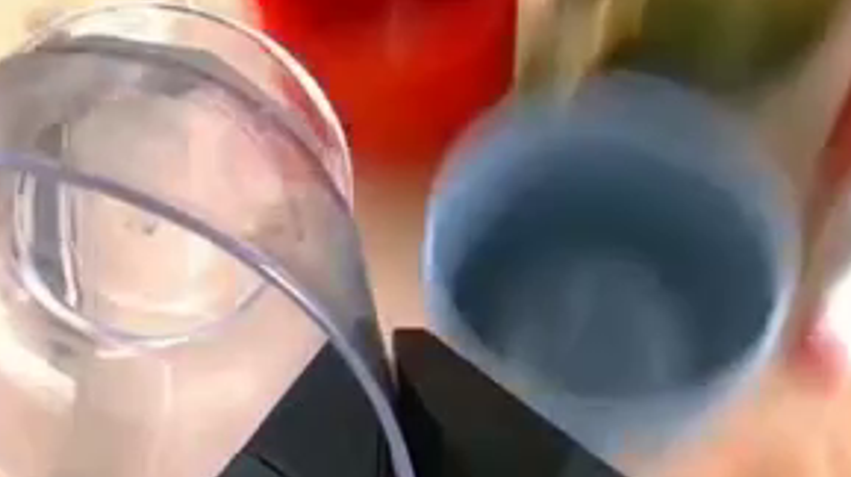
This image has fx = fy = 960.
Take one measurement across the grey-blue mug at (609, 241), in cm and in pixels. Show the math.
Actual span ≈ 9.2 cm
Edges: (473, 139), (767, 360)
Span in pixels = √((767 - 473)² + (360 - 139)²) = 368 px
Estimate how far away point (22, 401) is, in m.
0.145
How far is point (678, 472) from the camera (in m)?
0.422
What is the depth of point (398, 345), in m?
0.101
